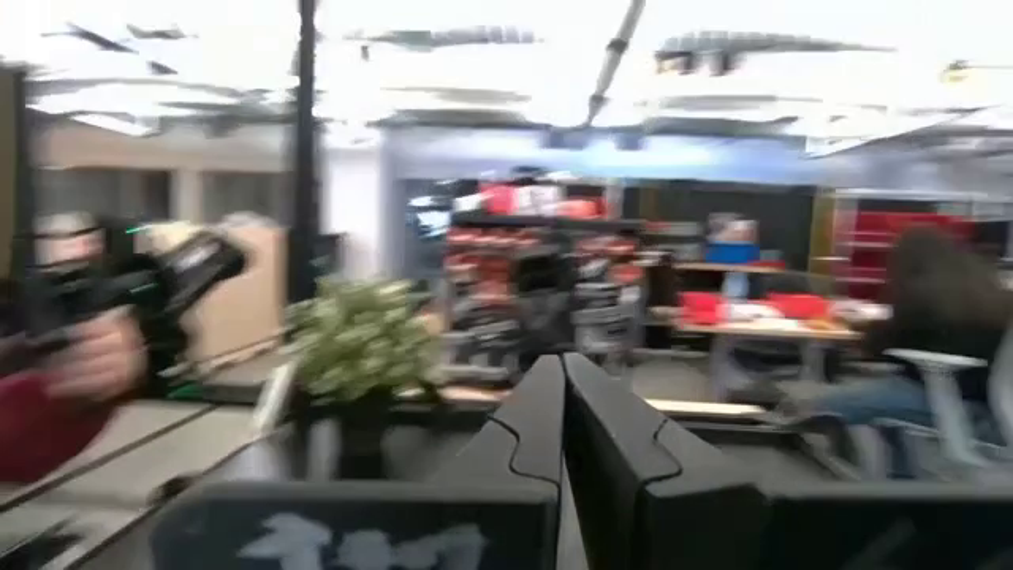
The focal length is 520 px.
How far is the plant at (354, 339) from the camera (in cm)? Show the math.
Actual span ≈ 15.0 cm
Edge pixels: (296, 343), (430, 334)
Span in pixels = √((430 − 296)² + (343 − 334)²) = 134 px
Depth = focal length × actual span / span in pixels = 520 × 15.0 / 134 = 58.2 cm
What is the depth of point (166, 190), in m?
4.39
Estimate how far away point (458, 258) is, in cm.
228.5
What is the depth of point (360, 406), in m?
0.59
